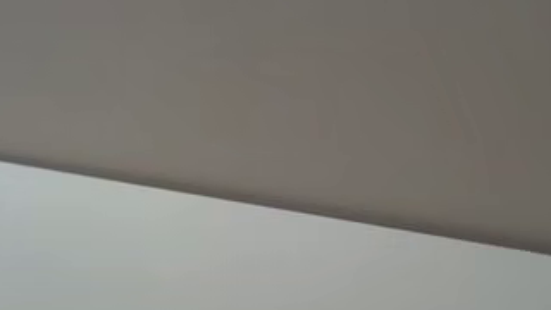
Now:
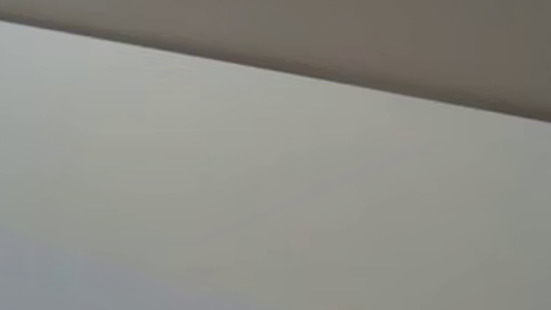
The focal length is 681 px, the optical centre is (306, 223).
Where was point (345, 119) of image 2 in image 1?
[305, 249]
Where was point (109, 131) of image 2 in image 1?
[91, 267]
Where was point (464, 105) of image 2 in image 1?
[414, 231]
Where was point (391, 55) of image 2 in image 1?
[346, 189]
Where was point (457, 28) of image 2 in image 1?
[402, 165]
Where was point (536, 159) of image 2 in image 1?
[478, 281]
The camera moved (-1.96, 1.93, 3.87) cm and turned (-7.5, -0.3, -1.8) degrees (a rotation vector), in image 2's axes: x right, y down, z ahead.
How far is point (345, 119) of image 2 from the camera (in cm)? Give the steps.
In image 1: (305, 249)
Lens distortion: small
Without the rotation = (305, 249) rotated by (7.5, 0.3, 1.8) degrees = (309, 160)
Shift in y = 160 − 119 = 41 px
Pixels from centre = 160 − 223 = -63 px
Depth = (focal length × move down − pixels from centre × move ahead) / shift = (681 × 1.93 − (-63) × 3.87) / 41 = (1314.33 − (-243.81)) / 41 = 1558.14 / 41 = 38.0 cm
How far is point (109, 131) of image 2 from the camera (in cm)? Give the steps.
In image 1: (91, 267)
Lens distortion: small
Without the rotation = (91, 267) rotated by (7.5, 0.3, 1.8) degrees = (95, 171)
Shift in y = 171 − 131 = 40 px
Pixels from centre = 171 − 223 = -52 px
Depth = (focal length × move down − pixels from centre × move ahead) / shift = (681 × 1.93 − (-52) × 3.87) / 40 = (1314.33 − (-201.24)) / 40 = 1515.57 / 40 = 37.9 cm
